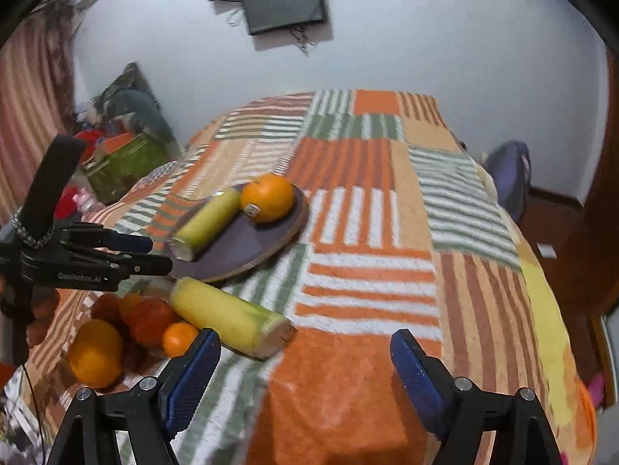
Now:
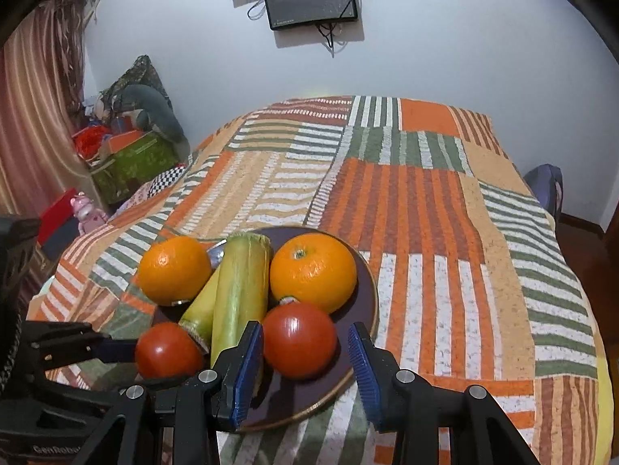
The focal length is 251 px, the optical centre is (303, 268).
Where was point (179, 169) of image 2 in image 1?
[172, 162]
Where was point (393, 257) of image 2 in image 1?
[325, 191]
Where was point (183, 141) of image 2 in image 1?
[172, 141]
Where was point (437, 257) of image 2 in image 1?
[357, 189]
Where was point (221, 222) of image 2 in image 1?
[211, 188]
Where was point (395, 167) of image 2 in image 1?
[340, 141]
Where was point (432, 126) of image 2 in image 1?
[377, 109]
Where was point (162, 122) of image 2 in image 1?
[152, 124]
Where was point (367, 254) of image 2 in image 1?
[308, 191]
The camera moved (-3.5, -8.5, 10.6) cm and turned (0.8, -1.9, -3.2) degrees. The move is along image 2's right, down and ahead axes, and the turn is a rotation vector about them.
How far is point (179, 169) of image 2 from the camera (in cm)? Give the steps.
In image 1: (172, 162)
Lens distortion: too large to triangulate
Estimated depth ≈ 75.2 cm
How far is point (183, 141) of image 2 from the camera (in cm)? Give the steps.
In image 1: (172, 141)
Lens distortion: too large to triangulate
Estimated depth ≈ 132.2 cm
